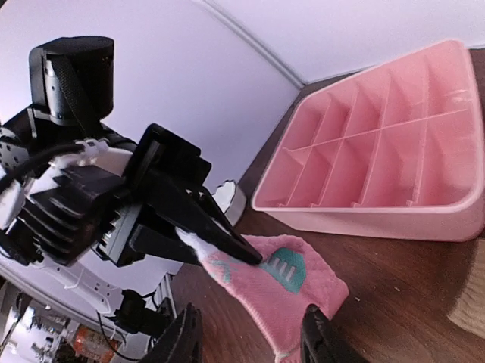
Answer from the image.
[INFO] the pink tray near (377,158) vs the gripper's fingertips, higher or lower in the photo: higher
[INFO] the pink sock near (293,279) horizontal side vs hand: right
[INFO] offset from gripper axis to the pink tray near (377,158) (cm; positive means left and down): [-14, -1]
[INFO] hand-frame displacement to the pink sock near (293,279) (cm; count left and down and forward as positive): [-3, 4, 6]
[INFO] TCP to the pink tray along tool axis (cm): 18
